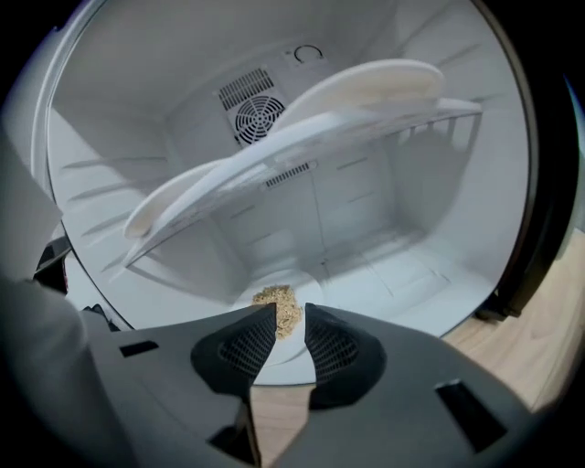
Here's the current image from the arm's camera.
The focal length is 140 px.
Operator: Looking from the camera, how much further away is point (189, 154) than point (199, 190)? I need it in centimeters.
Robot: 13.1 centimeters
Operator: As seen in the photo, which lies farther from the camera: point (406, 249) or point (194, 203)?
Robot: point (406, 249)
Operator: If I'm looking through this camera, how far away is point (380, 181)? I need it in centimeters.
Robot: 21.1 centimeters
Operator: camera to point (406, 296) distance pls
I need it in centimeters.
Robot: 12.1 centimeters
